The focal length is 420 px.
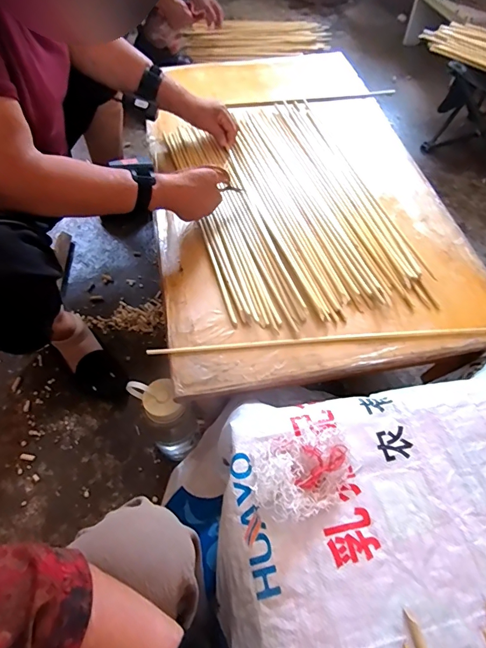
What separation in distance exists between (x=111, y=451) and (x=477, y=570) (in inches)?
23.68

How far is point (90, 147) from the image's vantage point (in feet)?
3.141

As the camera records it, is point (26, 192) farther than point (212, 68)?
No

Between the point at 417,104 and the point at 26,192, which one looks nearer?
the point at 26,192

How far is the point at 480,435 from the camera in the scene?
1.562ft

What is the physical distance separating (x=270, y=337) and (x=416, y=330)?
0.722ft

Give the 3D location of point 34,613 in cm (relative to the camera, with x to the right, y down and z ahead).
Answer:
(-11.8, 16.3, 23.5)

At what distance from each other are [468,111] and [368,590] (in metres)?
1.375

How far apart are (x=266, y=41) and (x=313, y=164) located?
3.201 feet

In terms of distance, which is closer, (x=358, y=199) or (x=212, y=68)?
(x=358, y=199)

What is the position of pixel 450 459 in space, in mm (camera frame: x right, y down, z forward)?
(235, 154, 467)

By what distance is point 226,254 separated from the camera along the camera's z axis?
71.6cm

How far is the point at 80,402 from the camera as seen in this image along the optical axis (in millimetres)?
806

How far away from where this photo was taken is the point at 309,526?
430mm

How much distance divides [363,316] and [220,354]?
230mm

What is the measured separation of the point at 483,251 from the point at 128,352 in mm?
873

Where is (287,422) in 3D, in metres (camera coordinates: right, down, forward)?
(0.054, 0.120, 0.502)

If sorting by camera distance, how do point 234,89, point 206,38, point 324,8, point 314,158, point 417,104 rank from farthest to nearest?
point 324,8
point 206,38
point 417,104
point 234,89
point 314,158

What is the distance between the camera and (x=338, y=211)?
2.545 feet

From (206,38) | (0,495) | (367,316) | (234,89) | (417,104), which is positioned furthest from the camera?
(206,38)

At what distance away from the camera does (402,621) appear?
38.6 cm

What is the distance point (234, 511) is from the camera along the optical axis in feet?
1.458

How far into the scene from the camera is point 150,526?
1.096ft
